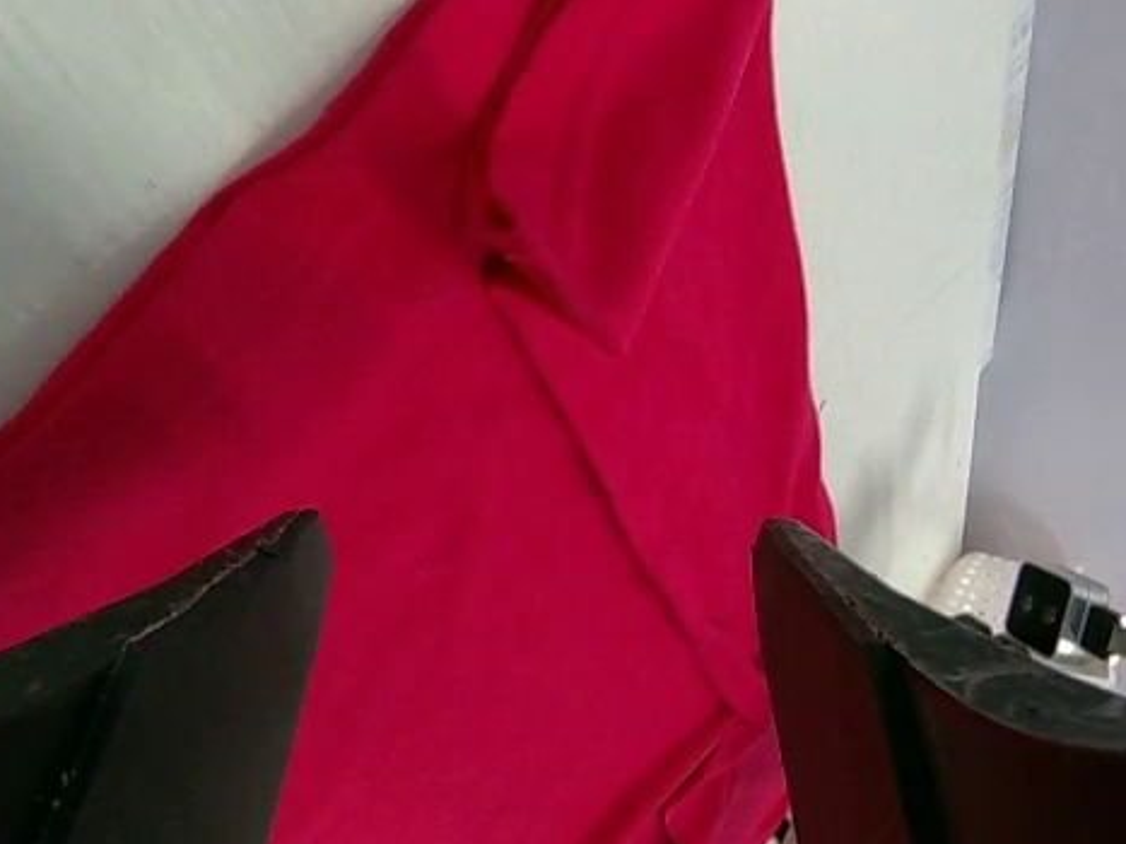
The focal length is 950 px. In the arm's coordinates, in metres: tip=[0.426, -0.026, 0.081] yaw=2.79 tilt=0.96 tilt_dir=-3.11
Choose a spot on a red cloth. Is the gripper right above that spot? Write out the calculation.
Red cloth: at (488, 329)
Where the gripper would land: (308, 421)
Error right in the image ≈ 0.049 m
Error up in the image ≈ 0.001 m
Image right, in the arm's axes = (cos(yaw), sin(yaw)) = (cos(2.79), sin(2.79)) = (-0.939, 0.344)
Image up, in the arm's axes = (-sin(yaw), cos(yaw)) = (-0.344, -0.939)
Move = error right * image right + error up * image up = 0.049 * (-0.939, 0.344) + 0.001 * (-0.344, -0.939) = (-0.046, 0.016) m
Goal = tip + move = (0.426, -0.026) + (-0.046, 0.016) = (0.380, -0.010) m
Length of the move = sqrt((-0.046)^2 + 0.016^2) = 0.049 m
Lined up (within 0.02 m)? 0.049 >= 0.02, so no
